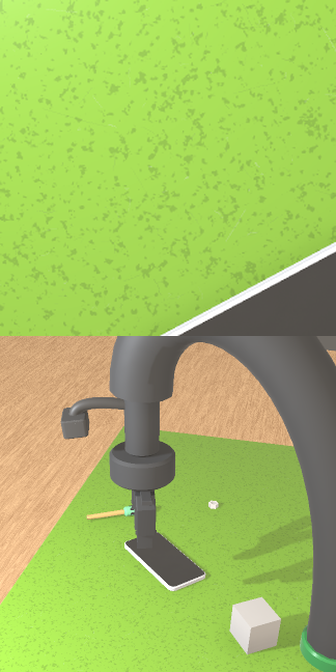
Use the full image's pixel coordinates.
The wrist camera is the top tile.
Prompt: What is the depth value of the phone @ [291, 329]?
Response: 28.7 cm

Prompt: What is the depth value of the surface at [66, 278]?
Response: 27.5 cm

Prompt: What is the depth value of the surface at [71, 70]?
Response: 26.6 cm

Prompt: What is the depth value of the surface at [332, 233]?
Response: 29.4 cm

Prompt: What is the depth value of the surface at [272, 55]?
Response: 28.1 cm

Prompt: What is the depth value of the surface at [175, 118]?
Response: 27.6 cm

